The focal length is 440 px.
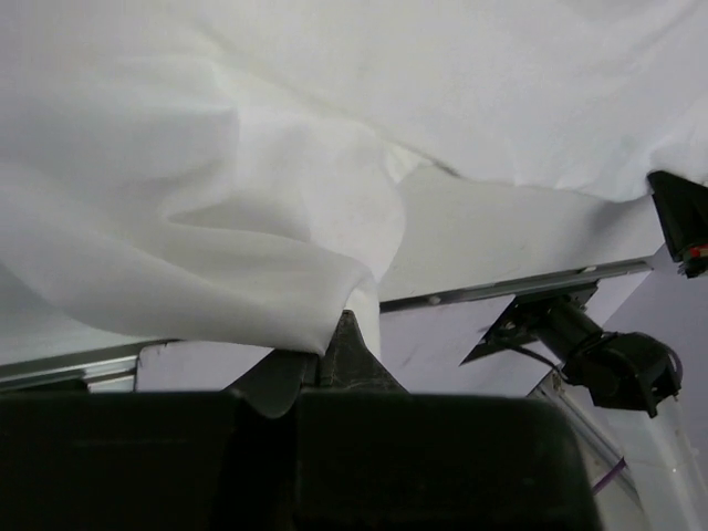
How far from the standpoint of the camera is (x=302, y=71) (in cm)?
18.9

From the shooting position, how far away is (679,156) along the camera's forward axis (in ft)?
1.341

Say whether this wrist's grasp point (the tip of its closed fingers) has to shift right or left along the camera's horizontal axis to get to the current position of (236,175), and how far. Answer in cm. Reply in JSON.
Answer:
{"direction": "left", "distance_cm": 4.6}

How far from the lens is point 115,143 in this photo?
17.0 centimetres

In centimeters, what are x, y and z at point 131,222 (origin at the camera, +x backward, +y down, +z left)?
(-19.2, -2.1, 9.5)

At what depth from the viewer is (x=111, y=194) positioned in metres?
0.182

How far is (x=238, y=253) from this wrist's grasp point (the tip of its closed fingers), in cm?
7.5

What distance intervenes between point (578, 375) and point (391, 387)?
1.595ft

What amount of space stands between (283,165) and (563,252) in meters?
0.376

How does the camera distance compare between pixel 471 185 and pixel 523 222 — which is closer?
pixel 471 185

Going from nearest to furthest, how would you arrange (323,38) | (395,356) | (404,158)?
(323,38) → (404,158) → (395,356)

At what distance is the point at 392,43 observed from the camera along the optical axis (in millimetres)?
201

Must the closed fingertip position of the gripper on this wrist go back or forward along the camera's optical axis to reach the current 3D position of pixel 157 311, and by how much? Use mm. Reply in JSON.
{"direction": "forward", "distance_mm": 35}

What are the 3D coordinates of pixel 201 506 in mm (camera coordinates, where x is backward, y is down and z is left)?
(-34, 19, 11)

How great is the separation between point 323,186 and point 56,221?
12.5 cm

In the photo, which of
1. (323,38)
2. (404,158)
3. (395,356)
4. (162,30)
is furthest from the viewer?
(395,356)

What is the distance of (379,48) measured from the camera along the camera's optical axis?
0.200 metres

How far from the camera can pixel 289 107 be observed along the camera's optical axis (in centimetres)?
19.8

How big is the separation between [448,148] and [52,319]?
0.236 meters

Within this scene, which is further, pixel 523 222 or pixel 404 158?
pixel 523 222

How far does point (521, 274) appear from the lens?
45.7 cm

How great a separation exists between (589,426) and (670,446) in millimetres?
336

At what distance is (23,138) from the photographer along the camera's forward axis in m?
0.154

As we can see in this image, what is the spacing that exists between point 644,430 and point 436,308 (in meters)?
0.270

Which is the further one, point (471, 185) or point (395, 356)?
point (395, 356)

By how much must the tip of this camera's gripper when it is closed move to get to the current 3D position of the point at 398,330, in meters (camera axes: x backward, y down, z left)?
(-0.241, 0.038, -0.053)

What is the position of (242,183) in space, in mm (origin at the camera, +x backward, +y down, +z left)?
(-209, -42, 49)
